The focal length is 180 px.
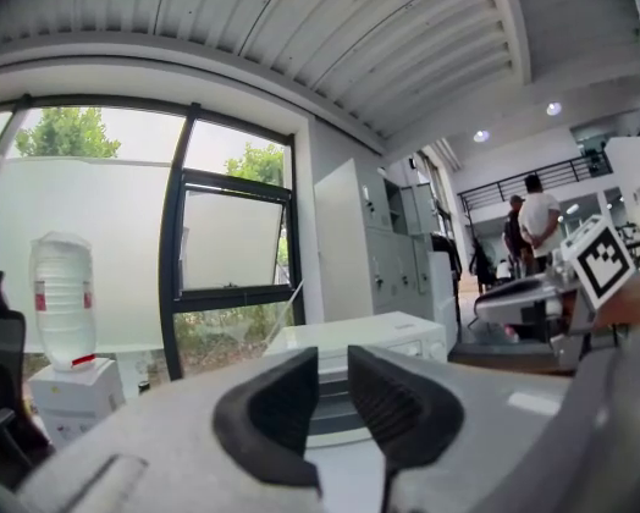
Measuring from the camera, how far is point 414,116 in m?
1.660

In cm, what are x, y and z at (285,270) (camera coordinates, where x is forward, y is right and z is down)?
(146.6, -27.9, 11.3)

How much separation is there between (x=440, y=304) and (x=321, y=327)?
4.480 feet

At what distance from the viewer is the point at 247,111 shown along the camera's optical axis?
124.5 centimetres

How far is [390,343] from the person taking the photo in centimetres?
34.9

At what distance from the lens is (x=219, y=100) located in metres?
1.080

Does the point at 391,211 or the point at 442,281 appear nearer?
the point at 391,211

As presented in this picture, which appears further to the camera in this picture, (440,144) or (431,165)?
(431,165)

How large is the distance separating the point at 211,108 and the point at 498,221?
24.878 ft

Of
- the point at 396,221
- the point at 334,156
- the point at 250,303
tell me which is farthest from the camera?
the point at 334,156

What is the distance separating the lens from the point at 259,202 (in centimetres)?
144.6

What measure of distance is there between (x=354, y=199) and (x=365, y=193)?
0.085 metres

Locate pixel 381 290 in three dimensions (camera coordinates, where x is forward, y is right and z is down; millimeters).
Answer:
(955, 331, 182)

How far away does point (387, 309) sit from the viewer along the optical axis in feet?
3.157

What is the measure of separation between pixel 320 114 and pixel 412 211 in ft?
4.007

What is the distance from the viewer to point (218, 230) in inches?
48.73

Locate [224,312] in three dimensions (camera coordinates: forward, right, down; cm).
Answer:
(113.5, -64.1, 37.0)

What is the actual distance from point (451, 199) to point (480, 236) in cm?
209.5

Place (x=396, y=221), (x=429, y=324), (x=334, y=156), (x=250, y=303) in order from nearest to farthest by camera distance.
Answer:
(x=429, y=324) < (x=250, y=303) < (x=396, y=221) < (x=334, y=156)

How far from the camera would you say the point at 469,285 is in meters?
4.019

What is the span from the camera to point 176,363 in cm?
81.8

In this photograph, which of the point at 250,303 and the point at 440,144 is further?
the point at 440,144

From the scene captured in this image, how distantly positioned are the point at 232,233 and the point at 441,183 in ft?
21.717
